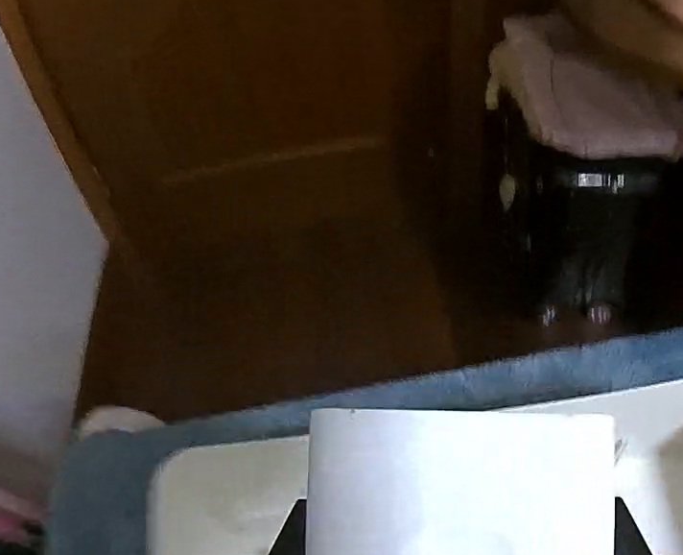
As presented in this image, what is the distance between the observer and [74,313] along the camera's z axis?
1.15 meters

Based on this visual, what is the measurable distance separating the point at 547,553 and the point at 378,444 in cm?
3.1

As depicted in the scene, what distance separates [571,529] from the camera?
0.08 meters

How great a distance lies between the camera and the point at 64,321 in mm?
1095

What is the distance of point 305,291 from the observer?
4.134ft

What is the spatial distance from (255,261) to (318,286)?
0.17m

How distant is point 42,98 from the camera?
103.2 centimetres

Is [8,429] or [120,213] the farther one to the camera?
[120,213]

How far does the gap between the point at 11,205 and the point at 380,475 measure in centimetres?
106.3

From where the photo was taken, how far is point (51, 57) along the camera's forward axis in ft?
3.24

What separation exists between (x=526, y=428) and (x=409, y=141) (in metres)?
1.19

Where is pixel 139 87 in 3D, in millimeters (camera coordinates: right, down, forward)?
(-405, -375, 1074)

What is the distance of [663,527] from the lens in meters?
0.27

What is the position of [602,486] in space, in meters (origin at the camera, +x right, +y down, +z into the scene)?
(0.040, 0.032, 0.080)

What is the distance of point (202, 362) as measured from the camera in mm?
1177

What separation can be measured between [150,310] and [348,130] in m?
0.58

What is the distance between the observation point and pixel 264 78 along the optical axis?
109.3cm

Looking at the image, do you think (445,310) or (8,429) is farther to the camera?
(445,310)

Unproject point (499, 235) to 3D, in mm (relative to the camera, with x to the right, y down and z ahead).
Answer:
(318, -89, 1174)

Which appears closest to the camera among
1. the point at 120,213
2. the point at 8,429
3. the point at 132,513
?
the point at 132,513

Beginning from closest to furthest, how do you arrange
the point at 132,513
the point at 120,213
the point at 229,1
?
the point at 132,513 < the point at 229,1 < the point at 120,213

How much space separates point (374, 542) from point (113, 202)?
4.352 feet
